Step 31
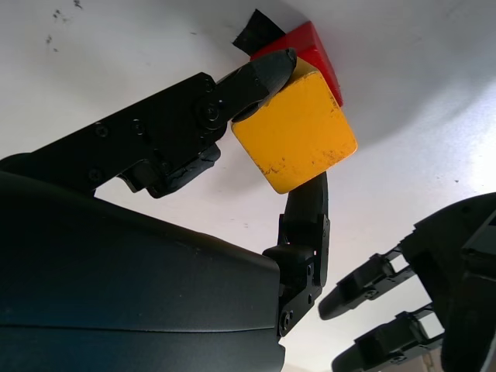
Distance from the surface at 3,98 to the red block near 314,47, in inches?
10.9 inches.
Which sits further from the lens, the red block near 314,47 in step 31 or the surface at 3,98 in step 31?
The surface at 3,98 in step 31.
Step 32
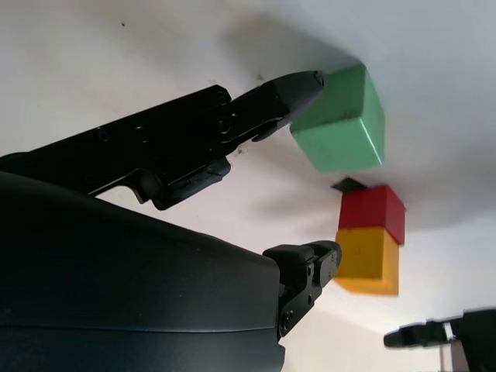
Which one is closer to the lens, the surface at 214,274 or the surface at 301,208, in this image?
The surface at 214,274.
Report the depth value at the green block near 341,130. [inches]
6.8 inches.
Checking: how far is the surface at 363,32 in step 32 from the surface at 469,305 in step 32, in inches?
22.2 inches.
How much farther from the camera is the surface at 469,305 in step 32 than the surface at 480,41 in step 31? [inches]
12.8 inches.
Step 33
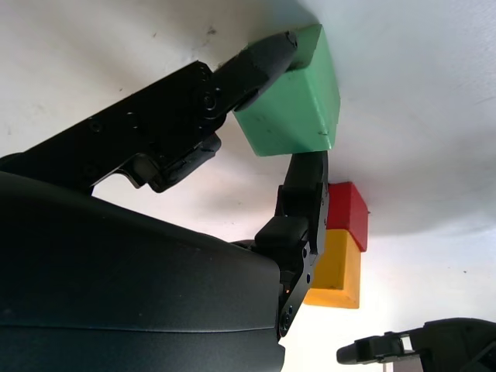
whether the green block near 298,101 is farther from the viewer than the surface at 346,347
No.
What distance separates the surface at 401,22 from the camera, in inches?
5.7 inches.
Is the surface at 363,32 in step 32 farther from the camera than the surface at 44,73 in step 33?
No.
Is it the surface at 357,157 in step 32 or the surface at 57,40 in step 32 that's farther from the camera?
The surface at 57,40 in step 32.
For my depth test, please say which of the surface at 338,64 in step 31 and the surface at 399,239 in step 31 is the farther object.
The surface at 399,239 in step 31.
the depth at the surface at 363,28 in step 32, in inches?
6.6 inches.
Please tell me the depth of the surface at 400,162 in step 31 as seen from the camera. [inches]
11.4 inches.
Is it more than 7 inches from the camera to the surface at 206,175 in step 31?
Yes.
